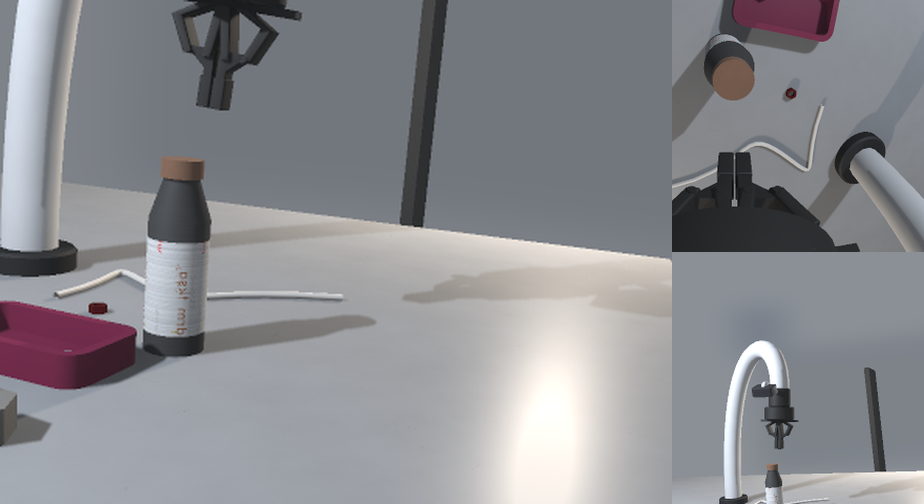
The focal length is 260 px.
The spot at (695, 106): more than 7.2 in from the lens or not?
Yes

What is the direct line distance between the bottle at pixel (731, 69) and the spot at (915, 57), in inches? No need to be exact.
13

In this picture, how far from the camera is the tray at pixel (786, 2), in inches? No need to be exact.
11

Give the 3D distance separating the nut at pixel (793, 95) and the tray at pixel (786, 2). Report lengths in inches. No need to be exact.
5

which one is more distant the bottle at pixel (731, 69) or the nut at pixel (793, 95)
nut

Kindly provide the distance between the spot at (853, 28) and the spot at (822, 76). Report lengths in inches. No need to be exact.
3

